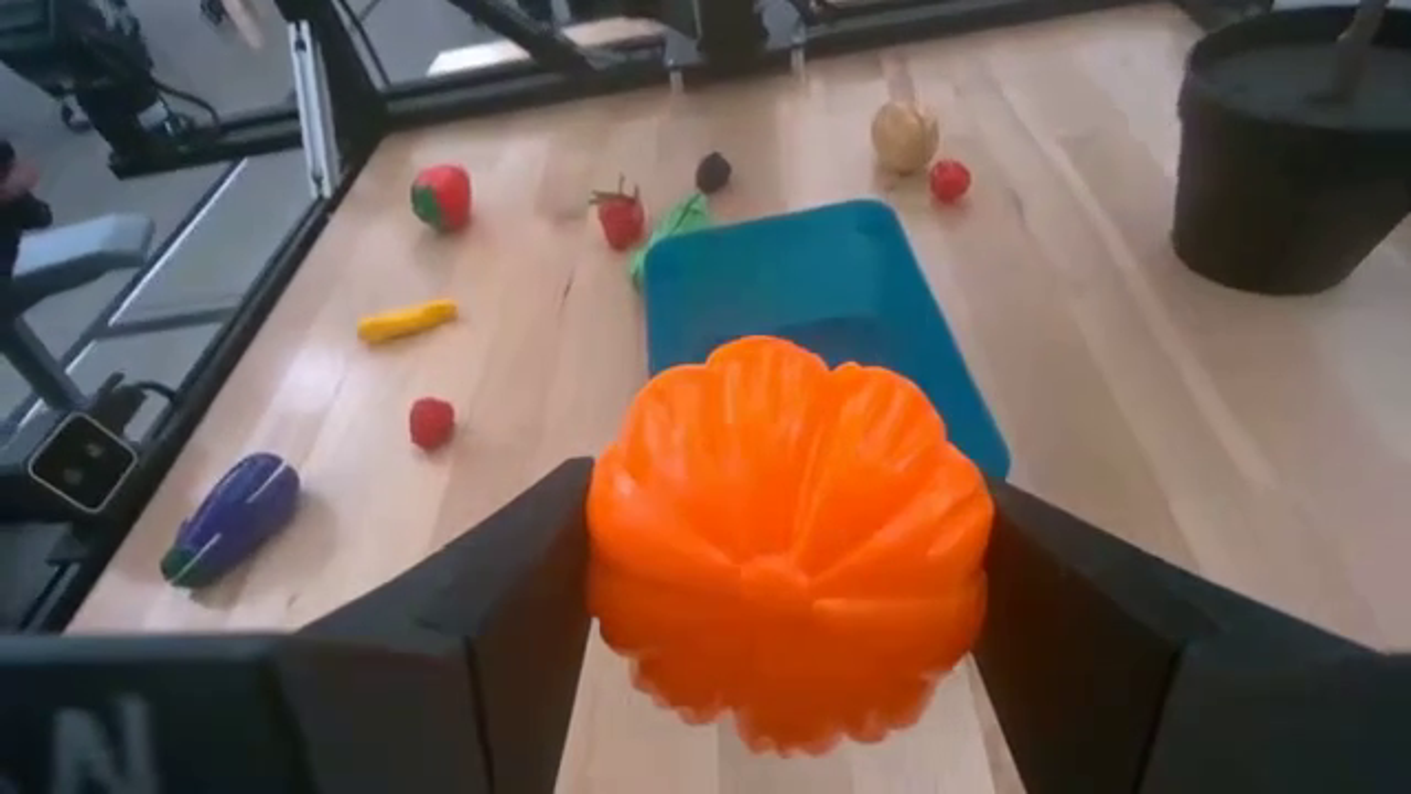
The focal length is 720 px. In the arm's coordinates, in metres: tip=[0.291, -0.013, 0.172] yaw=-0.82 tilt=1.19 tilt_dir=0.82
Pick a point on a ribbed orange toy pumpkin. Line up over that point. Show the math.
Ribbed orange toy pumpkin: pixel (788, 537)
Going straight down, the gripper lands at: (770, 518)
Error right in the picture ≈ 0.003 m
Error up in the picture ≈ -0.018 m
Picture right, in the arm's axes = (cos(yaw), sin(yaw)) = (cos(-0.82), sin(-0.82)) = (0.682, -0.731)
Picture up, in the arm's axes = (-sin(yaw), cos(yaw)) = (0.731, 0.682)
Move = error right · picture right + error up · picture up = 0.003 · (0.682, -0.731) + (-0.018) · (0.731, 0.682) = (-0.011, -0.014) m
Goal = tip + move = (0.291, -0.013) + (-0.011, -0.014) = (0.280, -0.027) m
Distance to move = √((-0.011)² + (-0.014)²) = 0.018 m
Lined up to begin with (within 0.02 m)? 0.018 < 0.02, so yes
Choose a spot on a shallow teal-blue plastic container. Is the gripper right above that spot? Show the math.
Shallow teal-blue plastic container: pixel (799, 296)
Going straight down, the gripper lands at: (770, 518)
Error right in the picture ≈ 0.017 m
Error up in the picture ≈ 0.263 m
Picture right, in the arm's axes = (cos(yaw), sin(yaw)) = (cos(-0.82), sin(-0.82)) = (0.682, -0.731)
Picture up, in the arm's axes = (-sin(yaw), cos(yaw)) = (0.731, 0.682)
Move = error right · picture right + error up · picture up = 0.017 · (0.682, -0.731) + 0.263 · (0.731, 0.682) = (0.204, 0.167) m
Goal = tip + move = (0.291, -0.013) + (0.204, 0.167) = (0.495, 0.154) m
Distance to move = √(0.204² + 0.167²) = 0.264 m
Lined up (within 0.02 m)? 0.264 ≥ 0.02, so no
